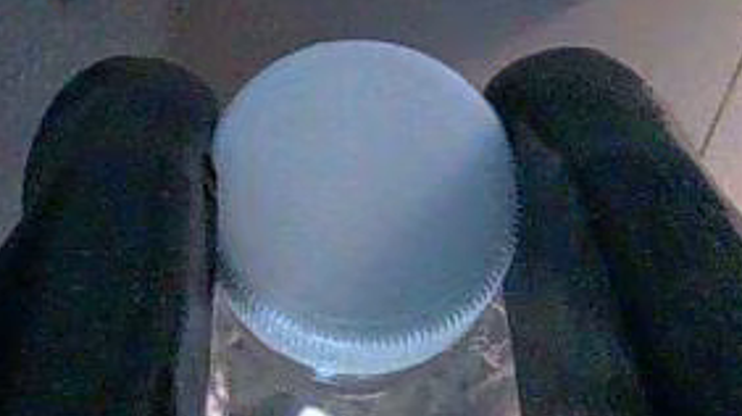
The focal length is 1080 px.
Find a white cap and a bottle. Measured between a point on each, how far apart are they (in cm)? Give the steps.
White cap: at (364, 164), depth ≈ 8.9 cm
Bottle: at (364, 388), depth ≈ 10.0 cm
Gap across the image ≈ 2.2 cm
Depth gap = 10.0 − 8.9 = 1.1 cm
Straight-line distance = √(gap across the image² + depth gap²) = √(2.2² + 1.1²) = 2.5 cm
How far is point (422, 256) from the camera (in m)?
0.087
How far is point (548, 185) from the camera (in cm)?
8.1
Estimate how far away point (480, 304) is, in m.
0.088
